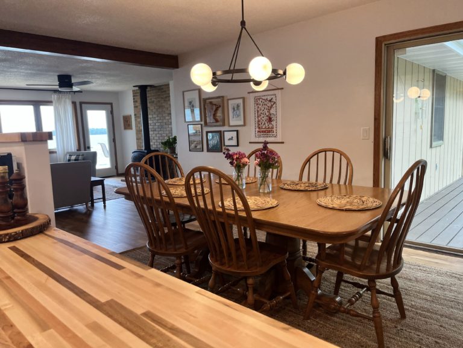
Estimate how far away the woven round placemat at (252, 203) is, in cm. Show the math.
Opposite edges: (223, 204), (278, 202)
Actual size ≈ 33.6 cm
Apparent size = √((278 - 223)² + (204 - 202)²) = 55 px
Focal length ≈ 350 px
Depth = focal length · actual size / apparent size = 350 · 33.6 / 55 = 213.8 cm
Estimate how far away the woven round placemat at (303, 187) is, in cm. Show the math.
Opposite edges: (279, 186), (328, 186)
Actual size ≈ 37.6 cm
Apparent size = 328 - 279 = 49 px
Depth = focal length · actual size / apparent size = 350 · 37.6 / 49 = 268.6 cm
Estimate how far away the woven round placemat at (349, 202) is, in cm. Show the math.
Opposite edges: (316, 202), (382, 202)
Actual size ≈ 39.4 cm
Apparent size = 382 - 316 = 66 px
Depth = focal length · actual size / apparent size = 350 · 39.4 / 66 = 208.9 cm
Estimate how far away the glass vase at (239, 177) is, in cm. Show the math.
Opposite edges: (241, 168), (241, 189)
Actual size ≈ 15.3 cm
Apparent size = 189 - 168 = 21 px
Depth = focal length · actual size / apparent size = 350 · 15.3 / 21 = 255.0 cm
